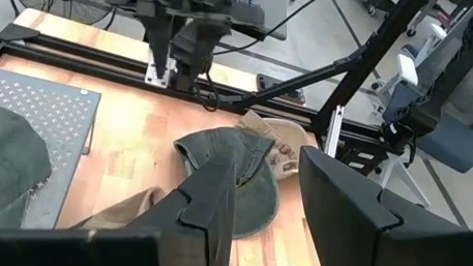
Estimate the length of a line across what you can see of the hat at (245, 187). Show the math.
Physical size ≈ 22.1 cm
Edges: (217, 129), (264, 227)
Size in the image = √((264 - 217)² + (227 - 129)²) = 109 px
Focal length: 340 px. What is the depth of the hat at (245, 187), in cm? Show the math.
Distance from the camera = focal length · physical size / size in the image = 340 · 22.1 / 109 = 68.9 cm
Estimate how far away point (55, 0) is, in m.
1.809
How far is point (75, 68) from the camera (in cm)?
70.4
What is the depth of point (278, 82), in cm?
89.7
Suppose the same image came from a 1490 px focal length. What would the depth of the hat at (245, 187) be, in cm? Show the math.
Distance from the camera = focal length · physical size / size in the image = 1490 · 22.1 / 109 = 302.1 cm
